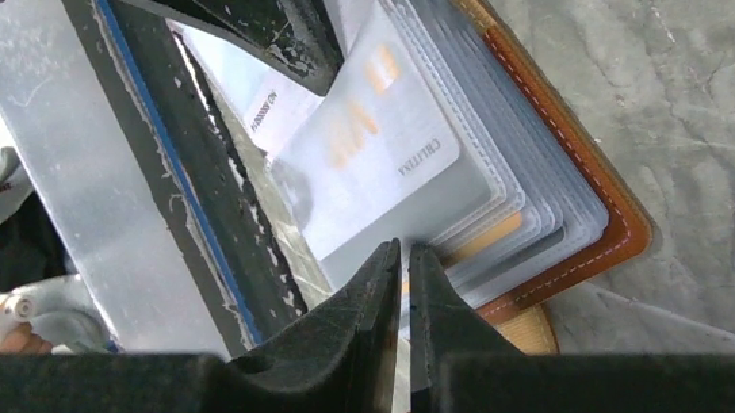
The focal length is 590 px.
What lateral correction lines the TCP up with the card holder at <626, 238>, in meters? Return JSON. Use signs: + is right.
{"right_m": 0.048}
